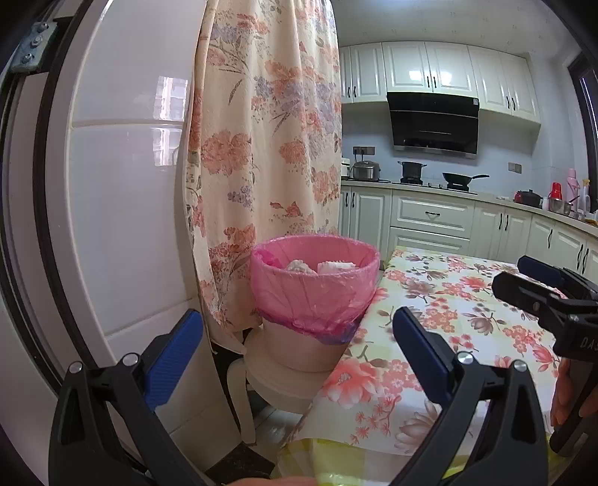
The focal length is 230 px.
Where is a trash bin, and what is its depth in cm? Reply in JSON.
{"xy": [310, 313], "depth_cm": 33.0}
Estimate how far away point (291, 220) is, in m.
0.615
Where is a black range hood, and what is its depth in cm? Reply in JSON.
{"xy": [428, 122], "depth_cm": 169.0}
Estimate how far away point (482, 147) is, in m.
1.605
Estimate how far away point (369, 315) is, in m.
0.345
